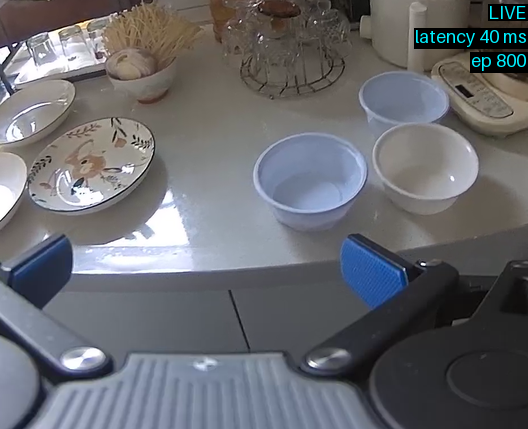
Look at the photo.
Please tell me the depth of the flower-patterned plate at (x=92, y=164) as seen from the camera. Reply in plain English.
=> Depth: 541 mm.
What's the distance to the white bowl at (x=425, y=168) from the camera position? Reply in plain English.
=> 464 mm.
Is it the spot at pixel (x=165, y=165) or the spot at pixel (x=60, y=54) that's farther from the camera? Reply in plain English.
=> Looks like the spot at pixel (x=60, y=54).
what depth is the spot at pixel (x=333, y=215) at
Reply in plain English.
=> 406 mm or so.
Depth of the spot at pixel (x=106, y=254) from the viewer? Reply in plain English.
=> Looks like 449 mm.
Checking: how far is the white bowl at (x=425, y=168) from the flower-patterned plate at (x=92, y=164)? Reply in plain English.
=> About 434 mm, straight-line.
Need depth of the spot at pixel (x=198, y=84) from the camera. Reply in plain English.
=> Close to 655 mm.
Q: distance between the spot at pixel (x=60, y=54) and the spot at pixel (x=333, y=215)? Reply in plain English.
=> My estimate is 672 mm.
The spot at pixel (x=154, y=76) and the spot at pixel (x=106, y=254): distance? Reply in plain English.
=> The distance is about 277 mm.
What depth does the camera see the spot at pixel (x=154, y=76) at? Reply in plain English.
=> The camera is 571 mm from the spot at pixel (x=154, y=76).
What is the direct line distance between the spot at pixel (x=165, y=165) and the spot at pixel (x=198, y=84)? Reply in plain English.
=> They're about 191 mm apart.
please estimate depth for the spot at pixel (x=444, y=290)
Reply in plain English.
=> 85 mm, roughly.
